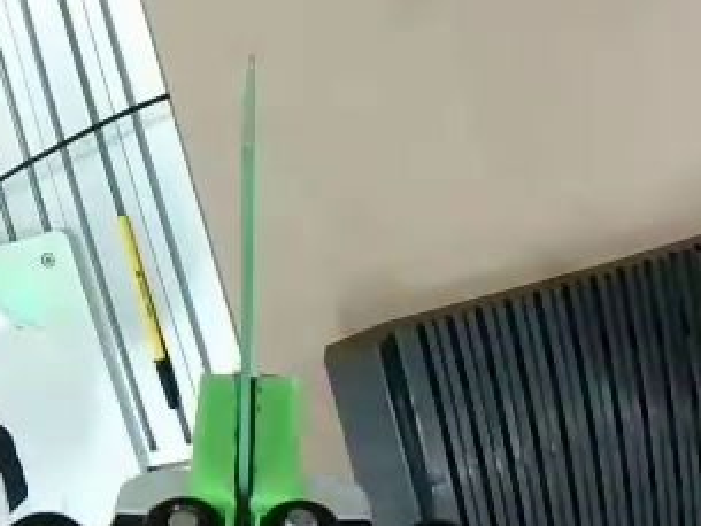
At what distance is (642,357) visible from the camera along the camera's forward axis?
433 mm

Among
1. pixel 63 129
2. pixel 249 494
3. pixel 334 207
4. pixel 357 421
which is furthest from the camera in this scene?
pixel 63 129

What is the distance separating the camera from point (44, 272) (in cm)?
57.4

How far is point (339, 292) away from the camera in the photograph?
450 millimetres

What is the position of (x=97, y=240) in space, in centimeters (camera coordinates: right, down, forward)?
(-18.3, -1.6, 57.9)

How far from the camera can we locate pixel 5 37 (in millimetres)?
556

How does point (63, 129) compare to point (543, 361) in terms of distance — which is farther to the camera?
point (63, 129)

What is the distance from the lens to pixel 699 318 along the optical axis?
42.9 centimetres

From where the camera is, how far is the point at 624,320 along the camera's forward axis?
430 mm

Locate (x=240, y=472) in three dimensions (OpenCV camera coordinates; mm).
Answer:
(-18, 35, 133)

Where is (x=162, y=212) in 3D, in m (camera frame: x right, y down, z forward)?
(-0.134, -0.036, 0.574)

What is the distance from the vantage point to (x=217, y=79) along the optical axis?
43.0cm

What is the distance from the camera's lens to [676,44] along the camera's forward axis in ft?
1.400

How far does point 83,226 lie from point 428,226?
10.69 inches

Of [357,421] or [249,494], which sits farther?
[357,421]

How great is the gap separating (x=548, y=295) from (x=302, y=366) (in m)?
0.140

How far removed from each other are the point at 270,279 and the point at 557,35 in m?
0.206

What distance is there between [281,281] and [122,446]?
9.42 inches

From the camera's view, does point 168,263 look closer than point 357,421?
No

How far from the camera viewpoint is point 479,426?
0.438 metres

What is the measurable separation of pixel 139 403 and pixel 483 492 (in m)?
0.280

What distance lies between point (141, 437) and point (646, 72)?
0.438m

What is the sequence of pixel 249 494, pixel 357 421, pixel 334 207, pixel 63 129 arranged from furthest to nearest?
pixel 63 129
pixel 334 207
pixel 357 421
pixel 249 494
